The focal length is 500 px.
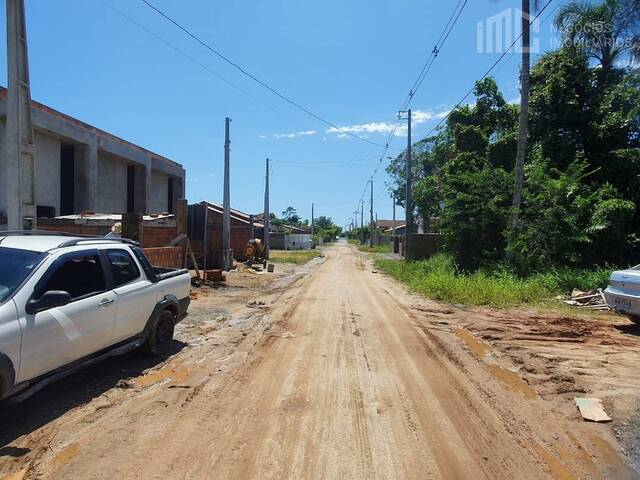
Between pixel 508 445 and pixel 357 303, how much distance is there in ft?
31.4

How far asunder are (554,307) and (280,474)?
11235 mm

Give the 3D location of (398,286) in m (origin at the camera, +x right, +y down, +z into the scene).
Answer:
(3.15, 1.87, 20.12)

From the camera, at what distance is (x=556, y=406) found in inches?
221

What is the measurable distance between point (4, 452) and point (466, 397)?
462cm

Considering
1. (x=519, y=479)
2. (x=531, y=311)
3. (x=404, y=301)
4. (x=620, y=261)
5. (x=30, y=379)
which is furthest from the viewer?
(x=620, y=261)

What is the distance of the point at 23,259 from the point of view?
17.2 ft

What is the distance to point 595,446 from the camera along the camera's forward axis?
458 cm

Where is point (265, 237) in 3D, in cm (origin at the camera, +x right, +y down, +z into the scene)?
(-376, -17, 3462)

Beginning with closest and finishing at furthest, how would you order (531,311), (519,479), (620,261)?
(519,479) → (531,311) → (620,261)

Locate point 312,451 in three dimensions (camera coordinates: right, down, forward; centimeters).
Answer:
(-6, 179, 423)

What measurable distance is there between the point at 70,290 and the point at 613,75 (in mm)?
24306

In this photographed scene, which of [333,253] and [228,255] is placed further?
[333,253]

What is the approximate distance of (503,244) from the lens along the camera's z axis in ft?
67.4

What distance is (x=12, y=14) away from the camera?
8.92m

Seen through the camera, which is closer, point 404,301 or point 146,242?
point 404,301

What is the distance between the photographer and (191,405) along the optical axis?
210 inches

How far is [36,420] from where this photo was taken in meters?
4.87

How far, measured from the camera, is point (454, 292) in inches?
601

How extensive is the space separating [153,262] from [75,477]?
12.1 m

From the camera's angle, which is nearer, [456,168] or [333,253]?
[456,168]

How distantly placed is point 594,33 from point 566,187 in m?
9.09

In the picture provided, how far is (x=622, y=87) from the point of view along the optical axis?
20.9 metres
